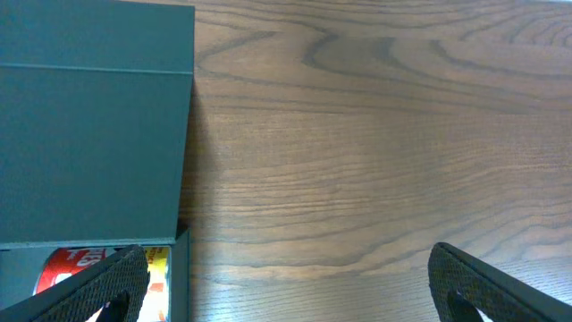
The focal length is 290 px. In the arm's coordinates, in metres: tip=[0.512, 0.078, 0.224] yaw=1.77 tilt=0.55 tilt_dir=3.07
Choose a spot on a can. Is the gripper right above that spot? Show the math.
Can: at (68, 260)
Where the gripper would land: (250, 211)
Offset right in the picture ~ -0.153 m
Offset up in the picture ~ -0.036 m
Picture right, in the arm's axes = (cos(yaw), sin(yaw)) = (cos(1.77), sin(1.77)) = (-0.198, 0.980)
Picture up, in the arm's axes = (-sin(yaw), cos(yaw)) = (-0.980, -0.198)
Move = offset right * picture right + offset up * picture up = -0.153 * (-0.198, 0.980) + (-0.036) * (-0.980, -0.198) = (0.066, -0.143) m
Target = tip + move = (0.512, 0.078) + (0.066, -0.143) = (0.578, -0.065) m
Length of the move = sqrt(0.066**2 + (-0.143)**2) = 0.157 m
Lined up (within 0.02 m)? 0.157 >= 0.02, so no
